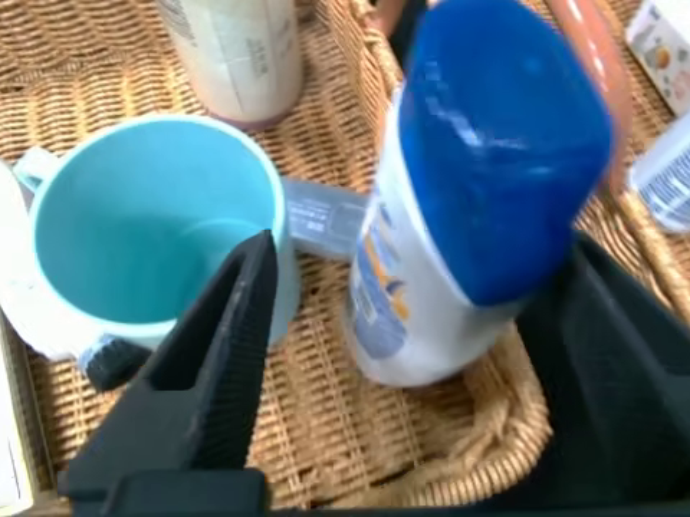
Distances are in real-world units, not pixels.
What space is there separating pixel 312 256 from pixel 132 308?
0.09m

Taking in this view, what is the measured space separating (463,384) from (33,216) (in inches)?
7.21

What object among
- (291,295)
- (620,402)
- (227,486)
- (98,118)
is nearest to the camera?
(227,486)

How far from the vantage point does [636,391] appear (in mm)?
78

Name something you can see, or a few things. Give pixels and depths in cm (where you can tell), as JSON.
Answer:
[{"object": "blue cap", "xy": [466, 216]}, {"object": "teal cup", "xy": [150, 229], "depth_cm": 20.5}]

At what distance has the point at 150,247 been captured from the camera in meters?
0.21

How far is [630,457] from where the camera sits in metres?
0.08

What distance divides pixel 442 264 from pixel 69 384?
21.3cm

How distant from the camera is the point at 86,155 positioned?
16.3 centimetres

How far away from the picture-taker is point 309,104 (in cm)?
28.9

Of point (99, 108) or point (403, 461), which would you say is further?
point (99, 108)

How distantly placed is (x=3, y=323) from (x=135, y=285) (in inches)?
3.16

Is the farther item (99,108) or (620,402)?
(99,108)

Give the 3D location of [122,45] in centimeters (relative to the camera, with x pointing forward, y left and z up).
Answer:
(29.8, 13.9, 13.5)

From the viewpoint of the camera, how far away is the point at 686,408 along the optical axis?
6.9 centimetres

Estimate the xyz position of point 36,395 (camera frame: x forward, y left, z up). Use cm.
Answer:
(22.9, 14.7, -6.6)

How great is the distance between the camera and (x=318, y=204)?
240 millimetres

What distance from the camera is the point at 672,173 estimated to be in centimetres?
21.2
